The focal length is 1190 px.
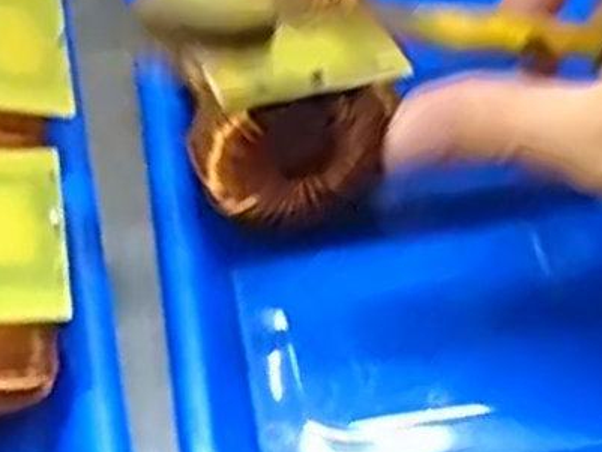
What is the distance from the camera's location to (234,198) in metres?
0.32

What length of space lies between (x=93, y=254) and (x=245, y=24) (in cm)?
8.3

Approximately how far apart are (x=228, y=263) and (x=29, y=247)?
0.234 feet

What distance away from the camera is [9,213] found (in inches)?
11.01

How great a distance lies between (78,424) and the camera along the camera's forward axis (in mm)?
299

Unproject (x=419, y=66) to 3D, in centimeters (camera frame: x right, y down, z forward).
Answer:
(3.0, -4.0, 30.1)

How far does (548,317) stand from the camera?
34.1cm

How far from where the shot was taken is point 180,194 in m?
0.32

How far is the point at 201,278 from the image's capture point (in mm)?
322

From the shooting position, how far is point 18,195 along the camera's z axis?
284 mm

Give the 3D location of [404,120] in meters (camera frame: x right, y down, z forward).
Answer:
(0.023, -0.023, 0.265)

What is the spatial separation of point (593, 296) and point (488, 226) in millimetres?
35

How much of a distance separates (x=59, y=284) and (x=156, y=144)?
0.07 m

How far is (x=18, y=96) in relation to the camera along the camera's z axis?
29.4 cm

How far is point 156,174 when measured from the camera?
0.33 m

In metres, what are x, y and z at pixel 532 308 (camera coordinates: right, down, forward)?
(0.065, 0.023, 0.341)

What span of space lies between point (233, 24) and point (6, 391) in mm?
104
